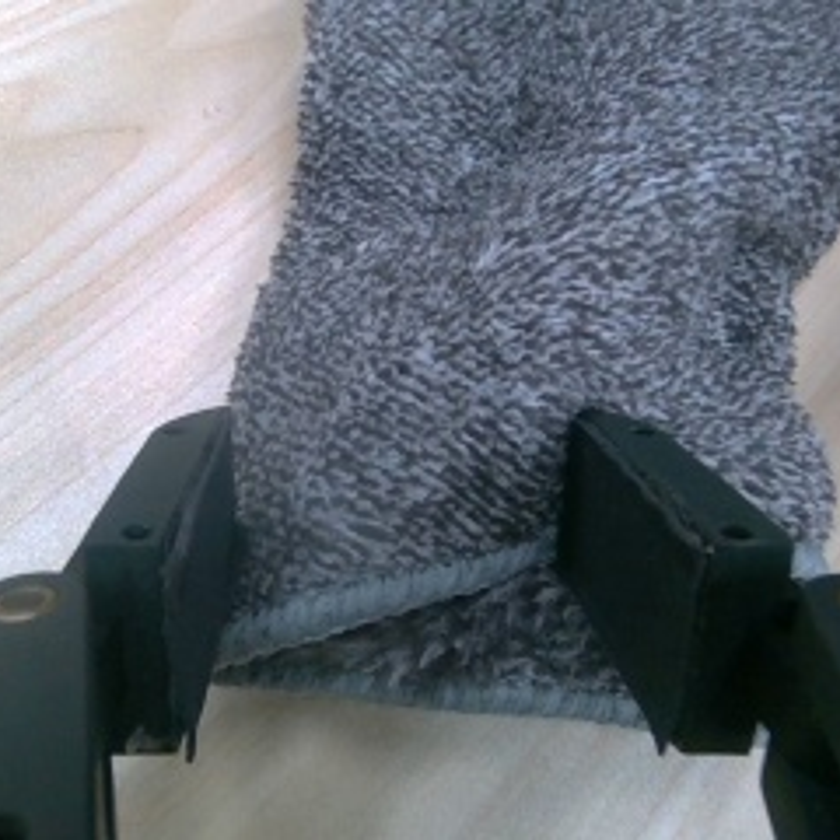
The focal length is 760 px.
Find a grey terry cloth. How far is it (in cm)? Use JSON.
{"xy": [586, 173], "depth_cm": 10.0}
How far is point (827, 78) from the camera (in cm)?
11.0
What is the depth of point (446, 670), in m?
0.097
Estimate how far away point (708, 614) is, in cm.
6.6
